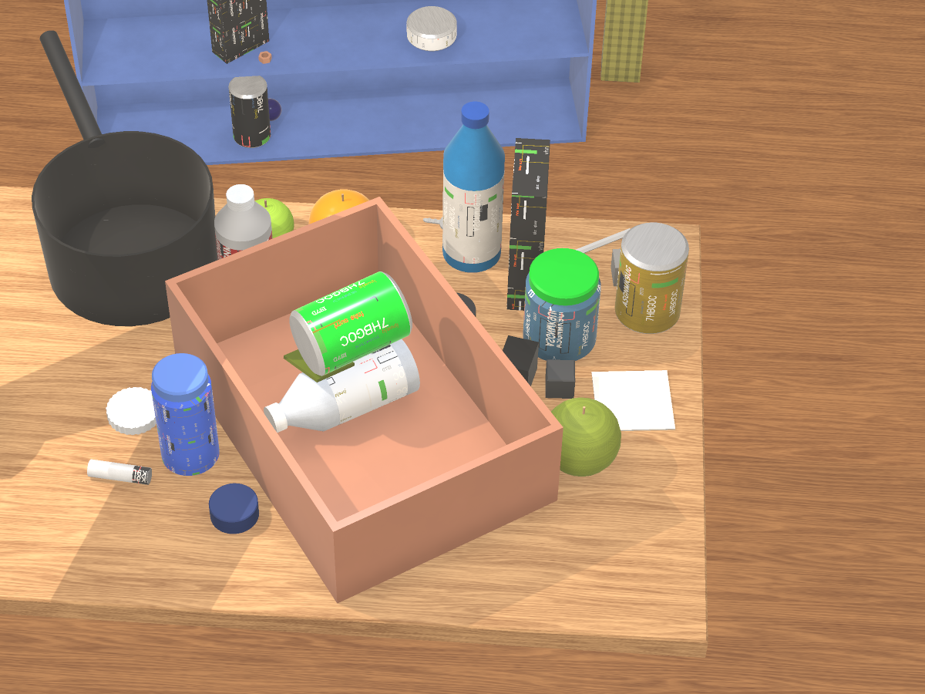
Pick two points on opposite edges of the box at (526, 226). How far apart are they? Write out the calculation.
Actual size ≈ 20.1 cm
Edges: (522, 310), (532, 138)
Size in pixels = √((532 − 522)² + (310 − 138)²) = 172 px
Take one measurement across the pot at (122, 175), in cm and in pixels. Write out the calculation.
Actual size ≈ 19.3 cm
Edges: (35, 181), (209, 170)
Size in pixels = √((209 − 35)² + (181 − 170)²) = 174 px
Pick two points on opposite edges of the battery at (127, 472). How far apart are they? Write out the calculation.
Actual size ≈ 6.9 cm
Edges: (87, 467), (151, 476)
Size in pixels = √((151 − 87)² + (476 − 467)²) = 65 px
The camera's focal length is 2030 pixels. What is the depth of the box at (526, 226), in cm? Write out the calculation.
Distance = focal length × actual size ÷ size in pixels = 2030 × 20.1 ÷ 172 = 237.2 cm
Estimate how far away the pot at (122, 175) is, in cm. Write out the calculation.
Distance = focal length × actual size ÷ size in pixels = 2030 × 19.3 ÷ 174 = 225.2 cm
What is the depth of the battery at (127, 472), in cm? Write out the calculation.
Distance = focal length × actual size ÷ size in pixels = 2030 × 6.9 ÷ 65 = 215.5 cm
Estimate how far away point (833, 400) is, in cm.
321.4
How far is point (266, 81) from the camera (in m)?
3.640
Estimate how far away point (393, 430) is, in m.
2.178
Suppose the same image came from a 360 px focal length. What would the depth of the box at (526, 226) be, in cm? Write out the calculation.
Distance = focal length × actual size ÷ size in pixels = 360 × 20.1 ÷ 172 = 42.1 cm
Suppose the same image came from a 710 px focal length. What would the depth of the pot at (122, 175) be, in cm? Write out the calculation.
Distance = focal length × actual size ÷ size in pixels = 710 × 19.3 ÷ 174 = 78.8 cm
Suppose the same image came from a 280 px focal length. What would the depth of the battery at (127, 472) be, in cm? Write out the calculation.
Distance = focal length × actual size ÷ size in pixels = 280 × 6.9 ÷ 65 = 29.7 cm
